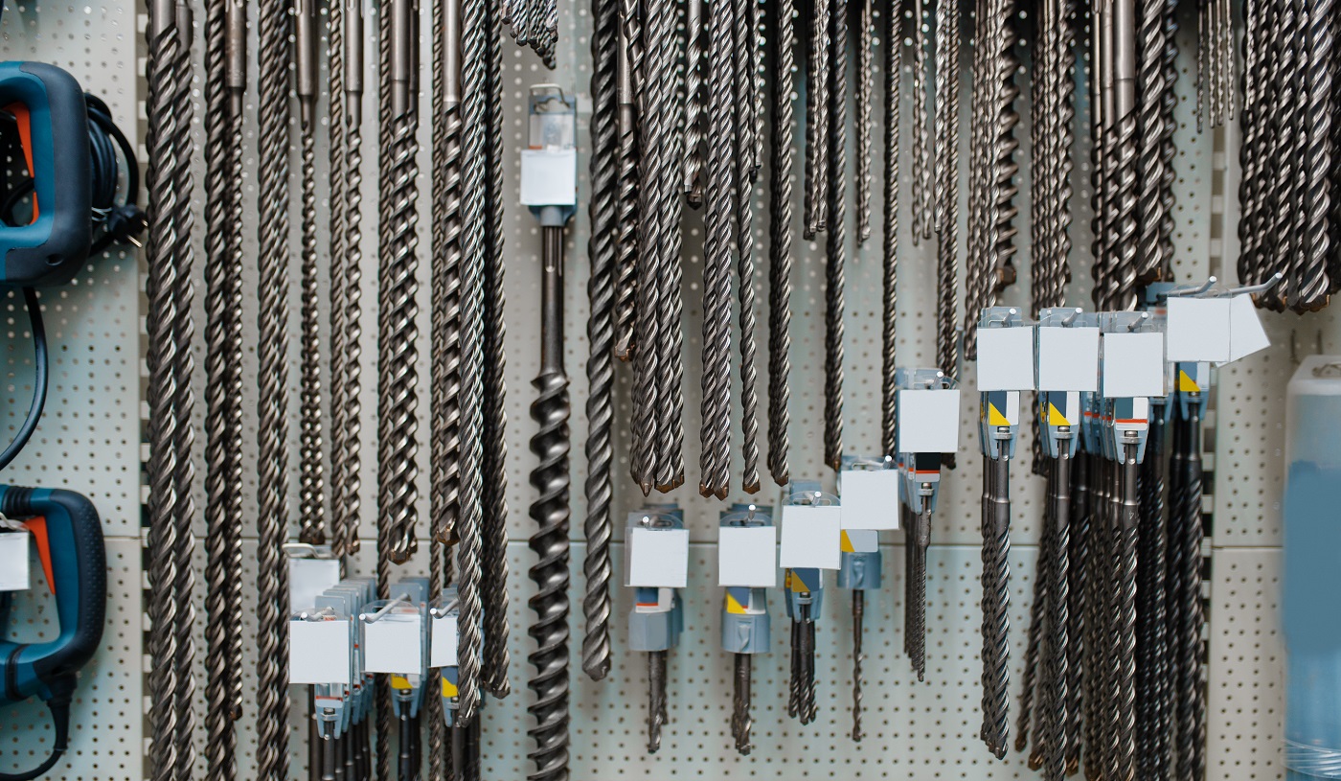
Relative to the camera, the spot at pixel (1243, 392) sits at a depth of 92cm.
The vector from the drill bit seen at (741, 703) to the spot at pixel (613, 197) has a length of 48cm.
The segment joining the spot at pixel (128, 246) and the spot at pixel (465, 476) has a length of 44cm.
